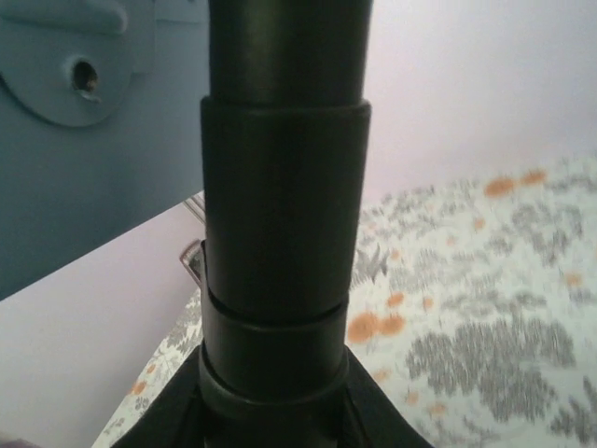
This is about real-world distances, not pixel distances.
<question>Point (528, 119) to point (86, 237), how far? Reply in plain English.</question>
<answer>approx 55.7 cm</answer>
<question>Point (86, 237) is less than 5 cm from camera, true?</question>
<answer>No</answer>
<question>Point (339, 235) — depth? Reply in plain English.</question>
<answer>Somewhere near 6.5 cm.</answer>
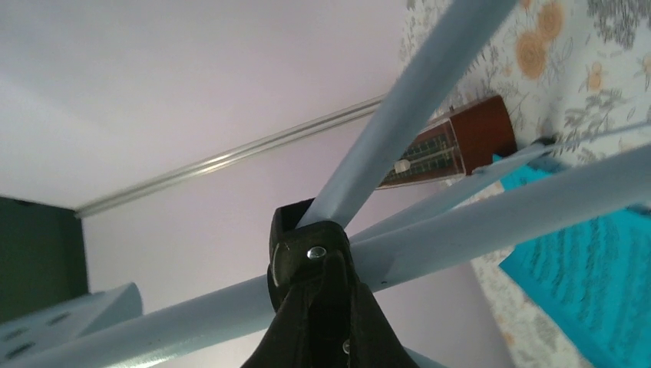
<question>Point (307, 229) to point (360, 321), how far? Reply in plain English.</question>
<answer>approx 3.5 cm</answer>
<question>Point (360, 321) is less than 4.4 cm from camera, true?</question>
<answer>No</answer>
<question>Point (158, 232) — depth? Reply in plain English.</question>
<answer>Somewhere near 88.7 cm.</answer>
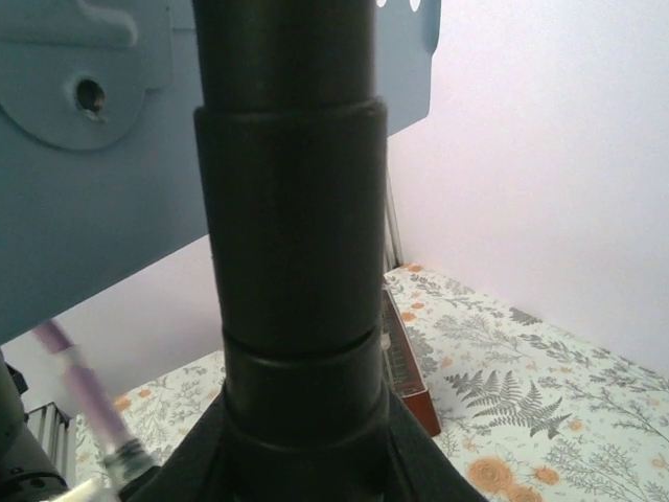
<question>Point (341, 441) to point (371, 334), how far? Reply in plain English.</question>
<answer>approx 1.8 cm</answer>
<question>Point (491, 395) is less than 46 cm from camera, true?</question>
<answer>No</answer>
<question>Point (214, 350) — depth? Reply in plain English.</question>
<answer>Somewhere near 86.9 cm.</answer>
